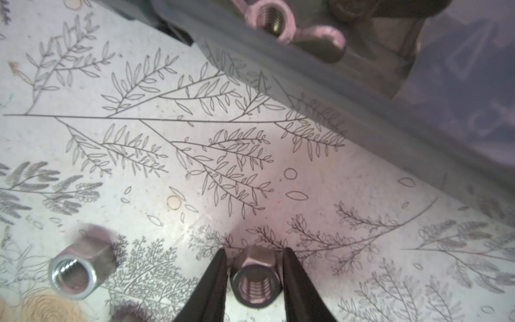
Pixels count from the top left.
When handing tools across in bottom-to-top image order, which of the wing nut at 278,19 or the silver nut at 255,281 passes over last? The wing nut.
Reading the image line by line, starting at the top like a page of text, which of the wing nut at 278,19 or the silver nut at 255,281 comes later? The silver nut.
